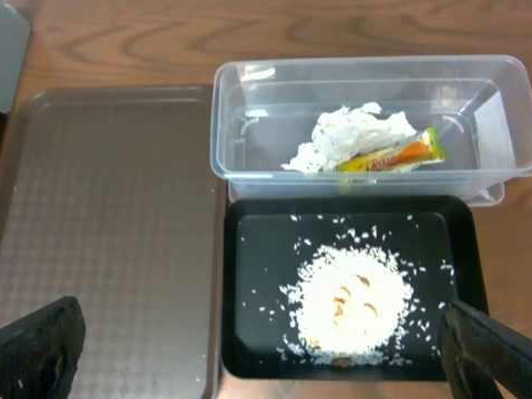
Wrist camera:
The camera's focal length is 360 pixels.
1. teleop check: sideways distance from claw to the black tray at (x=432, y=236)? Measure in cm. Leave out the unit. Positive means right.
+20.2
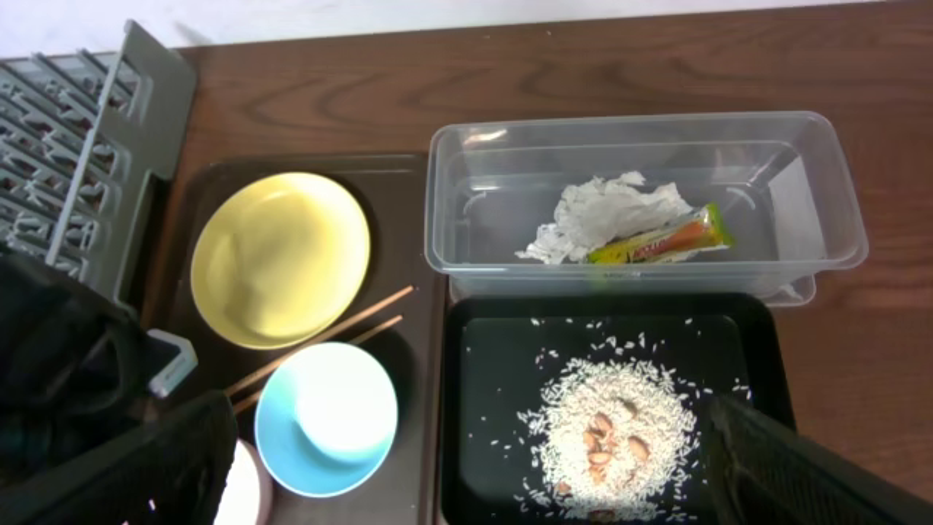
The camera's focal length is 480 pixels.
2. teleop check: sideways distance from claw to the round yellow plate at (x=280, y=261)? Measure in cm. Leave out the unit. Positive means right.
-19.0
